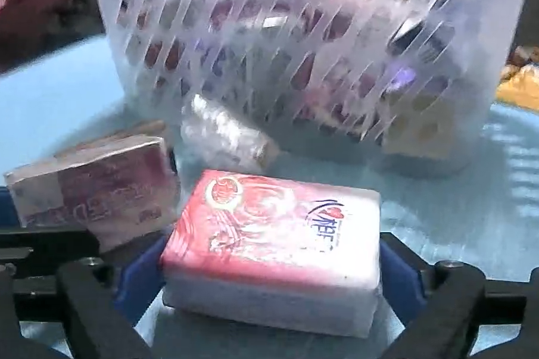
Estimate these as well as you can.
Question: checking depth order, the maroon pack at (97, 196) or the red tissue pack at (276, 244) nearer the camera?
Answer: The red tissue pack is nearer.

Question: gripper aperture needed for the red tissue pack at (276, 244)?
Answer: Around 6.0 centimetres, I'd say.

